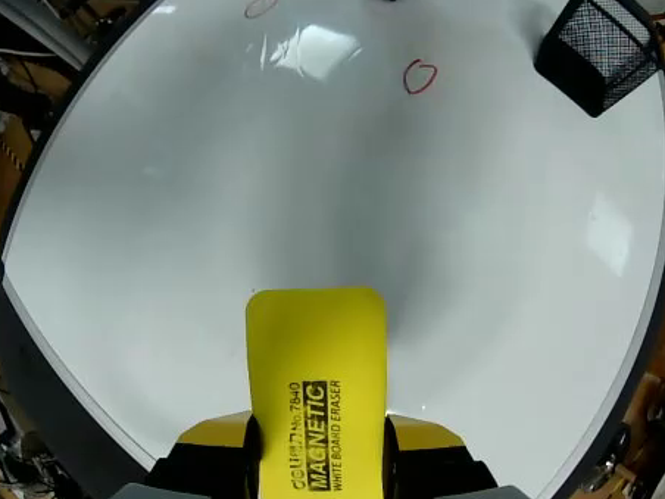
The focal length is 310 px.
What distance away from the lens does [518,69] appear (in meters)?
0.188

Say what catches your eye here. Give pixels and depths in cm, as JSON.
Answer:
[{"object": "yellow eraser", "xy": [315, 364], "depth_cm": 9.2}]

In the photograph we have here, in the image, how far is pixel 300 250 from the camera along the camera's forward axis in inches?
7.12

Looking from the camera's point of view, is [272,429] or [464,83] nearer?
[272,429]

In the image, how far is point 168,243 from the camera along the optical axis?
0.188 meters

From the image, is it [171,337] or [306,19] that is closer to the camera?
[171,337]

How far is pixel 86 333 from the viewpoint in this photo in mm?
186

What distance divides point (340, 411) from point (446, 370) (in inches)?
4.00

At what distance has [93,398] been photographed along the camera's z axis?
17.8 cm

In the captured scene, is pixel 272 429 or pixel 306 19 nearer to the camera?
pixel 272 429

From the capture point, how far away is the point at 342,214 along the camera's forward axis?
182 millimetres

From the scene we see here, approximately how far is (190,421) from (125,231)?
145 millimetres

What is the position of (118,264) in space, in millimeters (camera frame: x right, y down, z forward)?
(-158, 7, 190)

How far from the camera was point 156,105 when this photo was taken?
20.6 centimetres

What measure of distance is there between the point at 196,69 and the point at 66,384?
297 mm

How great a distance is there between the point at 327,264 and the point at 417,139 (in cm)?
9.8

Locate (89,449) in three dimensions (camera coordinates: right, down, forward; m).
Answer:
(-0.225, 0.176, 0.172)

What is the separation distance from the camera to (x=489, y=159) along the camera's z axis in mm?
180
